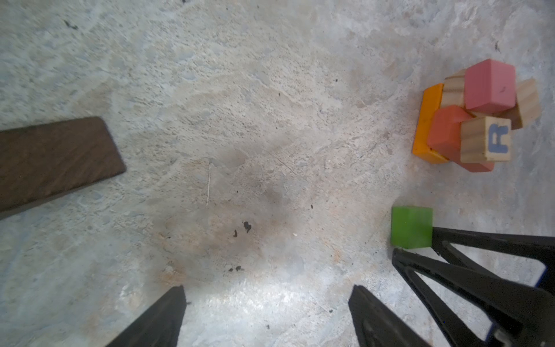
Sorting items by how far they are from the camera, closest first, does the wood block tower @ (468, 120) come after the dark brown flat wooden plank @ (54, 159)?
yes
Scanning the photo bottom row first and moving up, which gets encountered earlier, the pink wooden cube @ (489, 87) or the dark brown flat wooden plank @ (54, 159)?
the dark brown flat wooden plank
Which side of the frame, right or left, holds the red-orange wooden block @ (444, 132)?
right
If the photo were cut along a vertical line running between the dark brown flat wooden plank @ (54, 159) and the flat orange wooden slab @ (426, 126), which piece would hold the dark brown flat wooden plank @ (54, 159), the right or left one?
left
If the arm picks up objects in order from the right of the image to the left, which does it grab first, the dark brown flat wooden plank @ (54, 159) or the red-orange wooden block @ (444, 132)?
the red-orange wooden block
Would the wood block tower @ (468, 120) be left of centre in a horizontally flipped copy of this image?
yes
